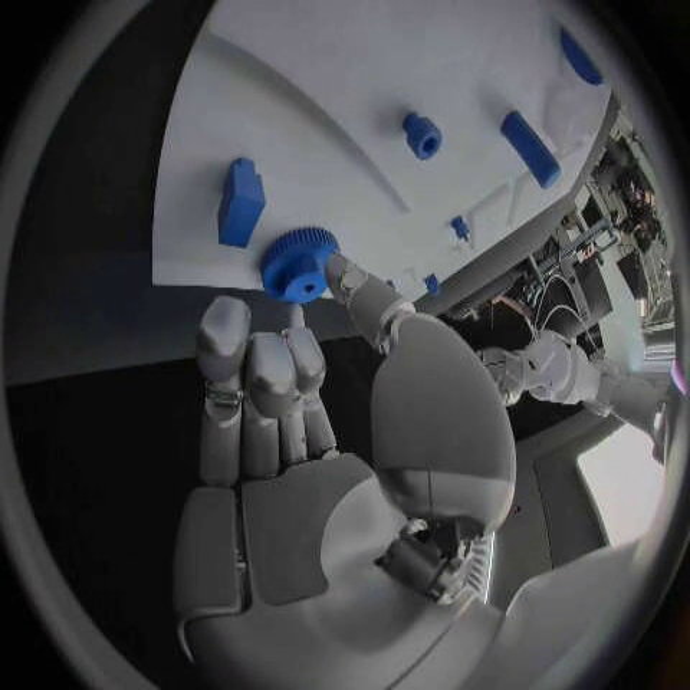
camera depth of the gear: 12 centimeters.
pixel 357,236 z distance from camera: 14 centimeters.
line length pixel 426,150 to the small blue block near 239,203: 8 centimeters.
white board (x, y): 431,229
